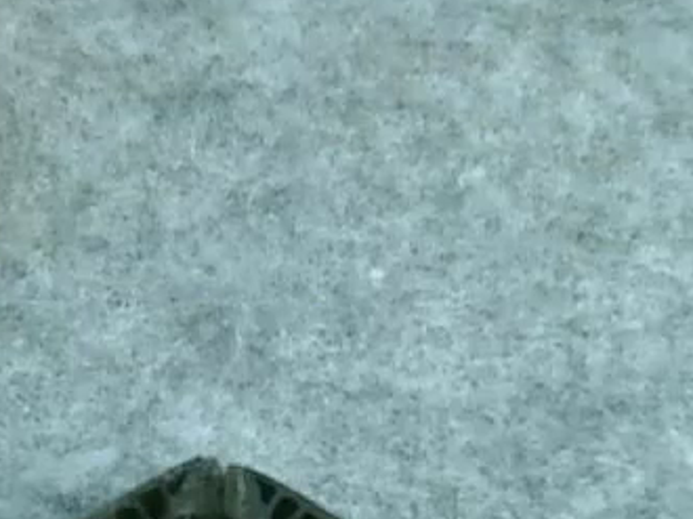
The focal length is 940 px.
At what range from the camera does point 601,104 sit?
6.86 inches

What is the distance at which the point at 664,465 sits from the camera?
152mm

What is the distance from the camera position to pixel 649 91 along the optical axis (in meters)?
0.176

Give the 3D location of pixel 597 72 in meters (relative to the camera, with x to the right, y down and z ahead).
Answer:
(0.045, -0.033, 0.176)

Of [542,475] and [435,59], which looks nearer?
[542,475]

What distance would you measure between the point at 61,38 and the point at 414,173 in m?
0.068

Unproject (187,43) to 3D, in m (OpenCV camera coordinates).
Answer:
(-0.029, -0.039, 0.172)

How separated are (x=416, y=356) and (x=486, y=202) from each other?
0.030 m

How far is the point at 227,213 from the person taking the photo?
0.162 m

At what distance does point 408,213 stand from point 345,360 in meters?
0.028

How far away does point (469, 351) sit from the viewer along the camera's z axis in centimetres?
15.7

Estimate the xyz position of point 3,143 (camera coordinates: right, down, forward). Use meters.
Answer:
(-0.060, -0.020, 0.164)

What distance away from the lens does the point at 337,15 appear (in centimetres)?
17.6

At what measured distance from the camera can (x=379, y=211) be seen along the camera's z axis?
0.538 feet

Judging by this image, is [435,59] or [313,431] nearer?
[313,431]

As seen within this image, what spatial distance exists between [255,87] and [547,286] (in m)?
0.062

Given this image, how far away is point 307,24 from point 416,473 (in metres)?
0.083

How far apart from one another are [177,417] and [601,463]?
68 mm

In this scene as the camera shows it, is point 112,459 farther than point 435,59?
No

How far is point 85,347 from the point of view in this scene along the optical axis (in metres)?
0.152

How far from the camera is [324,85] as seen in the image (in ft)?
0.562
